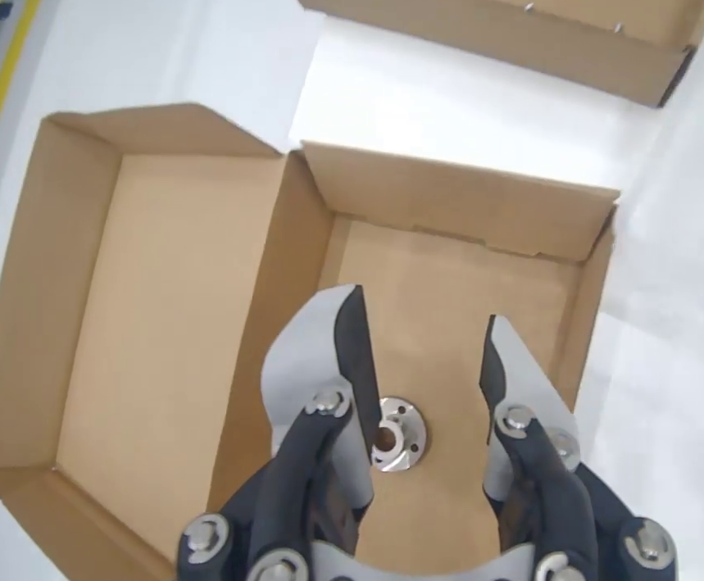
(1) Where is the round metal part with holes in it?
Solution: It is lying on the bottom of an open cardboard box, next to the left gripper finger.
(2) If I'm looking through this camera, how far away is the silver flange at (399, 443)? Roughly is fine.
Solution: Approx. 28 centimeters.
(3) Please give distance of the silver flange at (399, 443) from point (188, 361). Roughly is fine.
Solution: Approx. 16 centimeters.
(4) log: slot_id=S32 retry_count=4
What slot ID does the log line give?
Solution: The slot ID is S32.
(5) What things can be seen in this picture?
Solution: There are open cardboard boxes, a round silver metal part, a black and grey two-fingered gripper, and a white surface underneath.
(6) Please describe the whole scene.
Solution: A black and grey gripper with its two fingers apart reaches over an open cardboard box on a white surface. A round silver part with holes lies in the box, partly hidden by the left finger. Part of another cardboard box shows at the top right.
